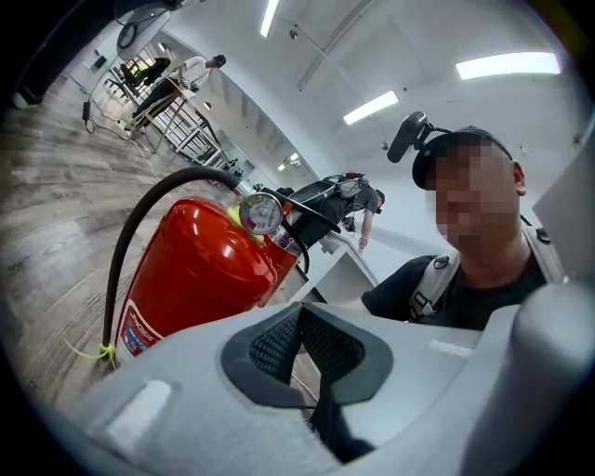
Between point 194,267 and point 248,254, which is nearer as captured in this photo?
point 194,267

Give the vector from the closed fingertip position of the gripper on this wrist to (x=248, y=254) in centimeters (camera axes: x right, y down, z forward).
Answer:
(-4.9, -3.7, 0.0)

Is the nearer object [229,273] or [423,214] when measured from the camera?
[229,273]

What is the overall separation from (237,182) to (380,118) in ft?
10.64

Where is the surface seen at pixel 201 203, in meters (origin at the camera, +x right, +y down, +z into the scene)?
(-0.083, -0.026, 0.104)

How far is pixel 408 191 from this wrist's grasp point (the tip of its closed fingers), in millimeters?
2795

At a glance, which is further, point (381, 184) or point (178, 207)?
point (381, 184)

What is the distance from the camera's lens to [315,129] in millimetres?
3286

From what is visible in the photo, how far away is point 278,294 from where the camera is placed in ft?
3.86

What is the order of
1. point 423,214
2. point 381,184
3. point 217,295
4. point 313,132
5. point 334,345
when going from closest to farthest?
point 334,345 → point 217,295 → point 423,214 → point 381,184 → point 313,132

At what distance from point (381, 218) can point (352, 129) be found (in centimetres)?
221.7

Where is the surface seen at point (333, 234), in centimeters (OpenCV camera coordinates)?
(31.7, 0.5, 130.6)

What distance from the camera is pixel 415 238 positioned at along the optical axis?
1519 millimetres

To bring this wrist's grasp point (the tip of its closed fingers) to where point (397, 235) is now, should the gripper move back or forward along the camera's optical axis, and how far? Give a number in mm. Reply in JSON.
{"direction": "forward", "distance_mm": 1632}

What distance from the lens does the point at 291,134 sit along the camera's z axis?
3.08 m

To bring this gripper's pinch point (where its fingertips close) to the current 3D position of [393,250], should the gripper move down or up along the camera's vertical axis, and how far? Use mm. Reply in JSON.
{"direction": "down", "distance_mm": 175}

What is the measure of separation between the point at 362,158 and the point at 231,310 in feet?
13.10

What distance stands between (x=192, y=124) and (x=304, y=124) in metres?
2.75

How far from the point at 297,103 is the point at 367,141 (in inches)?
82.53

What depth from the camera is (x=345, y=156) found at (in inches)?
141.95

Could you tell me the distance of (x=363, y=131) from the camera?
252.4 centimetres

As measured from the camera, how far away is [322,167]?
11.787ft

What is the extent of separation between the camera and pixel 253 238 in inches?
4.81

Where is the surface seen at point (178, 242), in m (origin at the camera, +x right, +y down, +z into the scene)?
(-0.086, 0.006, 0.082)

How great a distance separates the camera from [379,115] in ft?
6.39

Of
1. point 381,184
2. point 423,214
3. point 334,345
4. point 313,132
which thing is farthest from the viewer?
point 313,132

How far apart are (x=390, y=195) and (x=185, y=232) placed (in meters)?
2.92
